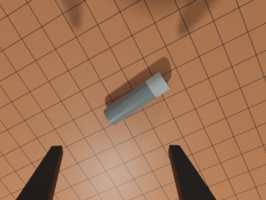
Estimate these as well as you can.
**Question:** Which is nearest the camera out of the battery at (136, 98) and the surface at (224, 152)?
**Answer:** The closer one is the battery at (136, 98).

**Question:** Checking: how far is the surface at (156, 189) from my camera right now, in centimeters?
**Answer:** That's 20.6 centimeters.

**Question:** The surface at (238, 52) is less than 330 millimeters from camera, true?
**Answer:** yes

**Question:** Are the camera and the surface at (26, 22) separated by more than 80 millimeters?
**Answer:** yes

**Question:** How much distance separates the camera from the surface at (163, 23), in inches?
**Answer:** The camera is 6.4 inches from the surface at (163, 23).

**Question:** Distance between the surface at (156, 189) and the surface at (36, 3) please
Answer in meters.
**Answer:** About 0.175 meters apart.

